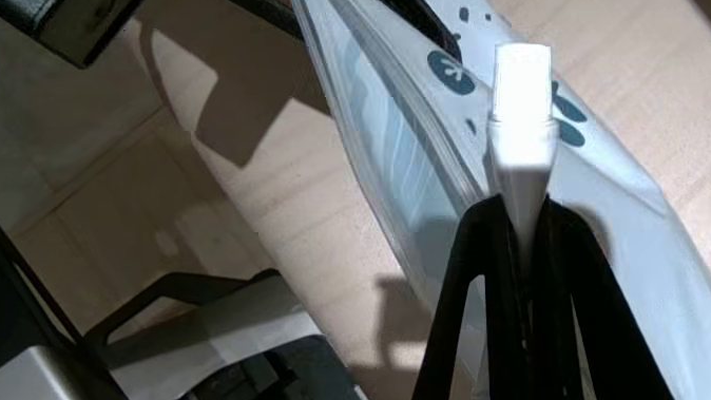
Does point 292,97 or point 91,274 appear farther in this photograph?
point 91,274

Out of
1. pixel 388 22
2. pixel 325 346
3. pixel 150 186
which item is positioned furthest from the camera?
pixel 150 186

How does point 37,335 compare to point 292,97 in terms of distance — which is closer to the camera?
point 292,97

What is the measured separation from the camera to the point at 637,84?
0.27 m

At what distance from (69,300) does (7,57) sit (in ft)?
1.39

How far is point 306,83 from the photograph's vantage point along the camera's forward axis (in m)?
0.30

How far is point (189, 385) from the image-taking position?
0.83m

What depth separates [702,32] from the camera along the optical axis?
10.63 inches

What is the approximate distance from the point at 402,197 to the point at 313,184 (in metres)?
0.13

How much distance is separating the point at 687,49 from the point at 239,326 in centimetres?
65.1

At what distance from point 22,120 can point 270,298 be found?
0.65 m

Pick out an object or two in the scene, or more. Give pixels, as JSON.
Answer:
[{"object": "toothbrush", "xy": [520, 136]}]

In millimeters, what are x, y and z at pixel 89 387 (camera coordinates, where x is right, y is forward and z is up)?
(-167, 459, -120)

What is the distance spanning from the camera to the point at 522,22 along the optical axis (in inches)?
11.25

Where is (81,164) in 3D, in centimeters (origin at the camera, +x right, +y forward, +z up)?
(-43.7, 119.8, 5.6)

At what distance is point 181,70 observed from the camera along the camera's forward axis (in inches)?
12.30

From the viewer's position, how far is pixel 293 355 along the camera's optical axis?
815 mm

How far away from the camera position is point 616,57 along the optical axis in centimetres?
27.6
